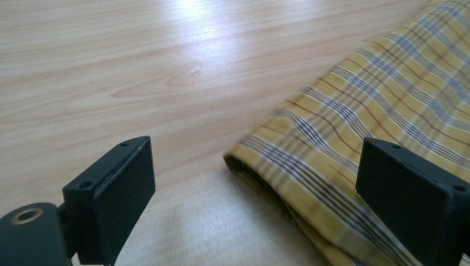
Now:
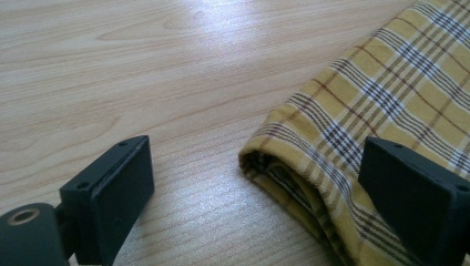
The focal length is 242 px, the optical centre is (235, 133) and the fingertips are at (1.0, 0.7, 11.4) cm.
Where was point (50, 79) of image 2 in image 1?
[74, 132]
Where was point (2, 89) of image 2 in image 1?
[35, 143]
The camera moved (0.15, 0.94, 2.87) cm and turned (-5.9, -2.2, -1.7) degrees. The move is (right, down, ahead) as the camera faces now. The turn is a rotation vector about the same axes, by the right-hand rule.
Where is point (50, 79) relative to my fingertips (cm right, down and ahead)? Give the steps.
In image 1: (74, 132)
Lens distortion: small
With the camera's turn undone = (74, 132) rotated by (5.9, 2.2, 1.7) degrees = (87, 103)
Shift in x = 87 − 50 = 37 px
Pixels from centre = 87 − 235 = -148 px
Depth = (focal length × move right − pixels from centre × move ahead) ÷ shift = (242 × 0.15 − (-148) × 2.87) ÷ 37 = (36.3 − (-424.76)) ÷ 37 = 461.06 ÷ 37 = 12.5 cm
Right of the camera = (x − centre x) × depth ÷ focal length = (50 − 235) × 12.5 ÷ 242 = -9.6 cm
Down from the camera = (y − centre y) × depth ÷ focal length = (79 − 133) × 12.5 ÷ 242 = -2.8 cm
Offset = (right, down, depth) − fingertips = (-9.6, -2.8, 12.5) − (1.0, 0.7, 11.4) = (-10.6, -3.5, 1.1) cm
If I closed now, would that point be between the fingertips? no
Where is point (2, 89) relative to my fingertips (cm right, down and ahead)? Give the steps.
In image 1: (35, 143)
Lens distortion: small
With the camera's turn undone = (35, 143) rotated by (5.9, 2.2, 1.7) degrees = (50, 112)
Shift in x = 50 − 2 = 48 px
Pixels from centre = 50 − 235 = -185 px
Depth = (focal length × move right − pixels from centre × move ahead) ÷ shift = (242 × 0.15 − (-185) × 2.87) ÷ 48 = (36.3 − (-530.95)) ÷ 48 = 567.25 ÷ 48 = 11.8 cm
Right of the camera = (x − centre x) × depth ÷ focal length = (2 − 235) × 11.8 ÷ 242 = -11.4 cm
Down from the camera = (y − centre y) × depth ÷ focal length = (89 − 133) × 11.8 ÷ 242 = -2.1 cm
Offset = (right, down, depth) − fingertips = (-11.4, -2.1, 11.8) − (1.0, 0.7, 11.4) = (-12.4, -2.8, 0.4) cm
If I closed now, would that point be between the fingertips? no
